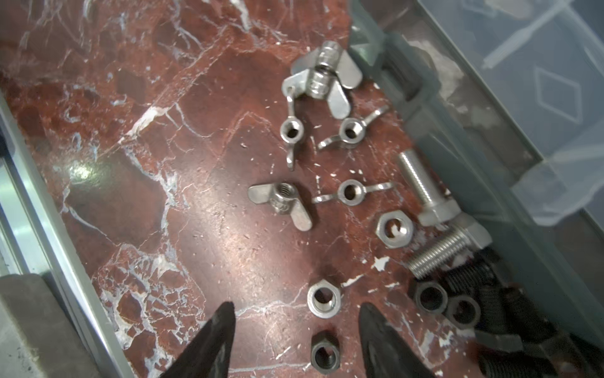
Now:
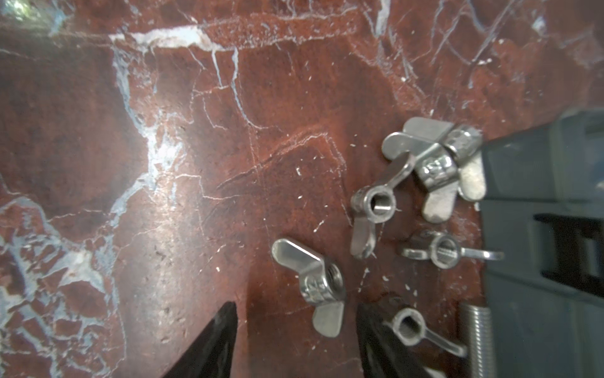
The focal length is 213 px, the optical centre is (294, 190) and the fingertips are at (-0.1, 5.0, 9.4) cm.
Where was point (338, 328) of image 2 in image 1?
[308, 219]
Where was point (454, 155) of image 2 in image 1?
[325, 67]
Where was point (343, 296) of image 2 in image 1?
[297, 197]
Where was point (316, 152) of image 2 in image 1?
[248, 127]
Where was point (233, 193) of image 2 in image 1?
[214, 181]
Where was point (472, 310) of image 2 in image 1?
[402, 156]
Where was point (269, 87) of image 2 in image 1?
[203, 109]
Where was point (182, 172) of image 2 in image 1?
[183, 187]
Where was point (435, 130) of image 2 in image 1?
[310, 59]
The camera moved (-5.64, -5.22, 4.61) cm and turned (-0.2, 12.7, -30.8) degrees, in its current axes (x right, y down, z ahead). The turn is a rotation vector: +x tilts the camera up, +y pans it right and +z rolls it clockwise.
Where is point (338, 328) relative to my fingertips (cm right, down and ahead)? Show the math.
Match in image 1: (308, 219)
Lens distortion: small
With the camera's turn undone = (308, 219) rotated by (0.2, -12.7, 30.8) degrees = (246, 209)
Parallax in y = 209 - 328 = -119 px
Pixels from centre = 209 - 190 = 19 px
Depth = (focal length * move down - pixels from centre * move ahead) / parallax = (213 * (-5.22) - 19 * 4.61) / (-119) = (-1111.86 - 87.59) / (-119) = -1199.45 / (-119) = 10.1 cm
Right of the camera ≈ 2.1 cm
Down from the camera ≈ 6.1 cm
From the fingertips = (right, down, depth) - fingertips = (2.1, 6.1, 10.1) - (-0.1, 5.0, 9.4) = (2.2, 1.1, 0.7) cm
Would closing now pinch that exact spot? maybe
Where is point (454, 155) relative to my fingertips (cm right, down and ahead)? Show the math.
Match in image 1: (325, 67)
Lens distortion: small
With the camera's turn undone = (325, 67) rotated by (0.2, -12.7, 30.8) degrees = (336, 91)
Parallax in x = 336 - 454 = -118 px
Pixels from centre = 336 - 294 = 42 px
Depth = (focal length * move right - pixels from centre * move ahead) / parallax = (213 * (-5.64) - 42 * 4.61) / (-118) = (-1201.32 - 193.62) / (-118) = -1394.94 / (-118) = 11.8 cm
Right of the camera = (x - centre x) * depth / focal length = (454 - 294) * 11.8 / 213 = 8.9 cm
Down from the camera = (y - centre y) * depth / focal length = (155 - 190) * 11.8 / 213 = -1.9 cm
From the fingertips = (right, down, depth) - fingertips = (8.9, -1.9, 11.8) - (-0.1, 5.0, 9.4) = (9.0, -6.9, 2.4) cm
Would closing now pinch that exact spot? no
